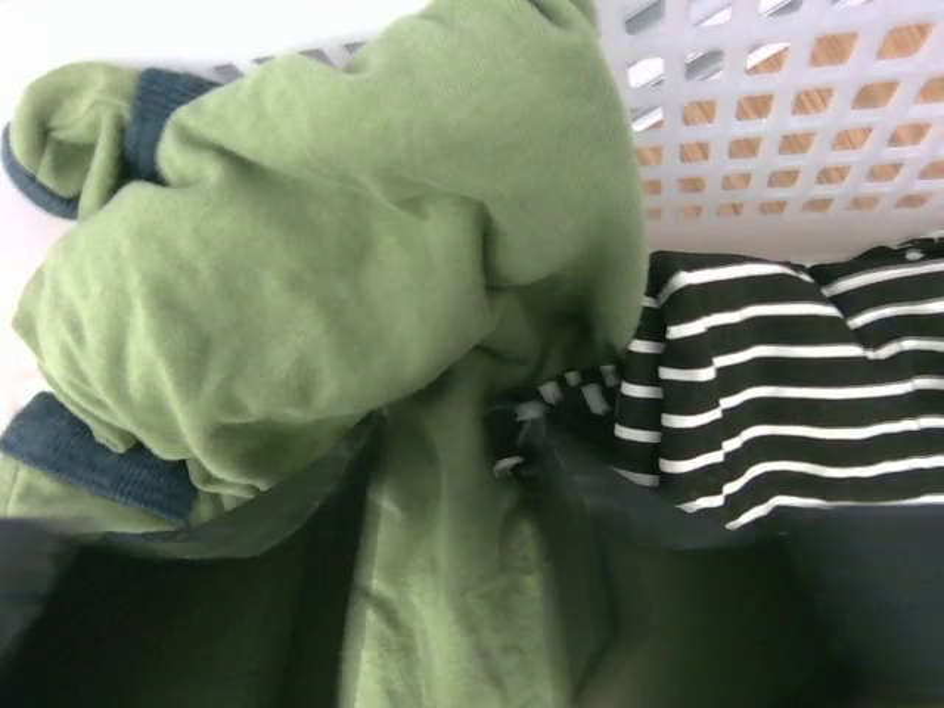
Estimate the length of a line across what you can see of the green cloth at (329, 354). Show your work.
True span ≈ 13.3 cm
Edges: (36, 354), (611, 354)
Span in the image = 611 - 36 = 575 px
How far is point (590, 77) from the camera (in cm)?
8.4
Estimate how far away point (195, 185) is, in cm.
11.1
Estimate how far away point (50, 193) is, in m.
0.138
